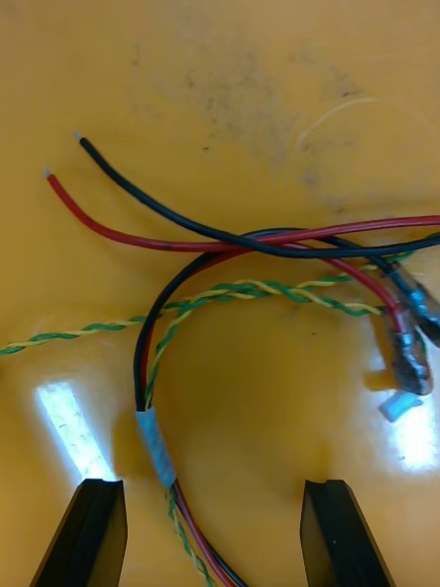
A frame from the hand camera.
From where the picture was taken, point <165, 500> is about 11.0 cm away.
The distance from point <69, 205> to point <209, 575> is 11.2 cm.
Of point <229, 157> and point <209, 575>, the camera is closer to point <229, 157>.
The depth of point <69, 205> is 8.3 cm.
